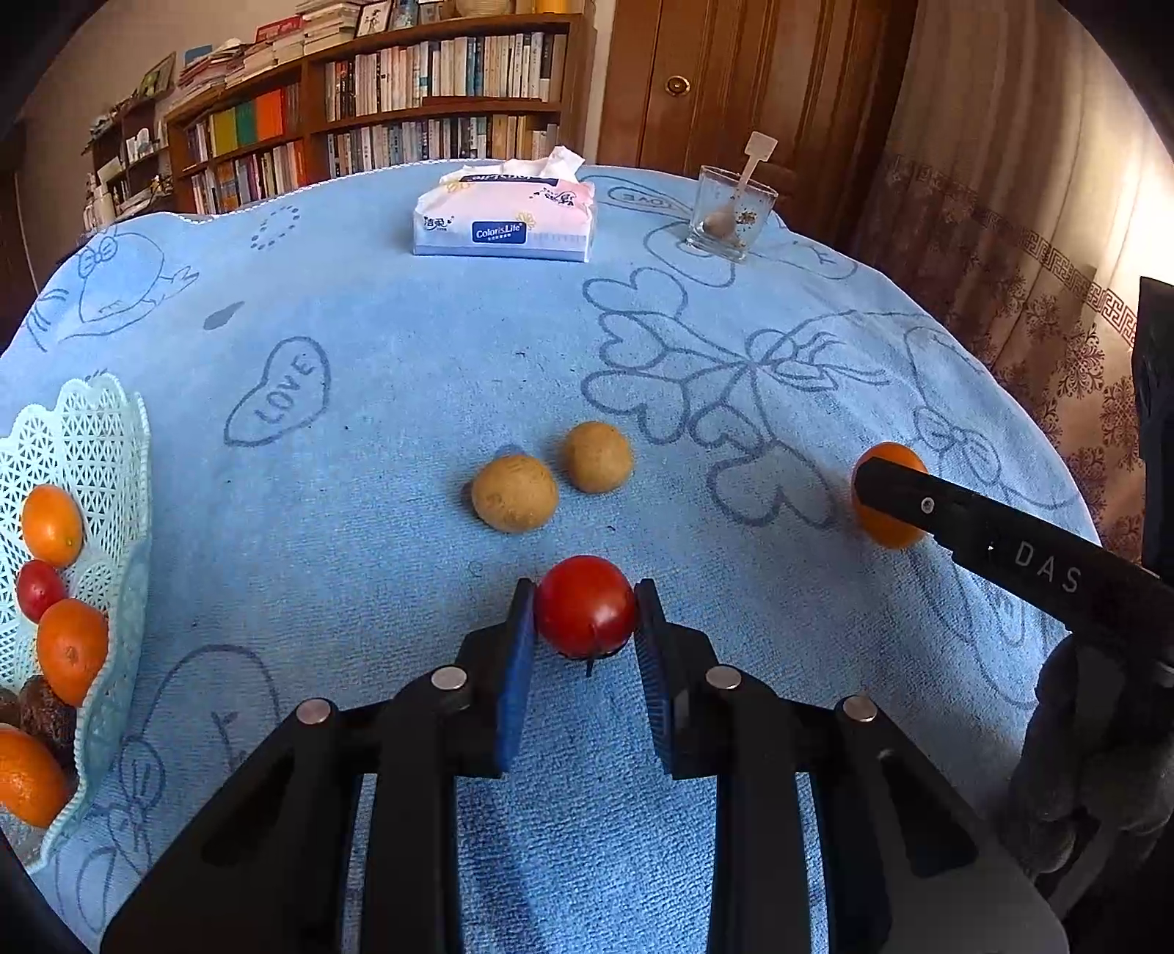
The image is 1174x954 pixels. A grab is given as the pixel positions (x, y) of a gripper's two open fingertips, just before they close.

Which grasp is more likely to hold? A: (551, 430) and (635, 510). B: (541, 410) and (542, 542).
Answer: A

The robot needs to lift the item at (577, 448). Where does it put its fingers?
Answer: [[532, 452], [656, 479]]

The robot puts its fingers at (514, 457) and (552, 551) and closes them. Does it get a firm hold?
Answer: Yes

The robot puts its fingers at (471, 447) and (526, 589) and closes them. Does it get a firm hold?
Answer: Yes

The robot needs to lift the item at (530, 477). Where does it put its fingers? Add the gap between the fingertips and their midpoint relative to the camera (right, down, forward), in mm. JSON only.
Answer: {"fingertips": [[514, 437], [539, 585]], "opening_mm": 62, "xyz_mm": [-20, 8, 155]}

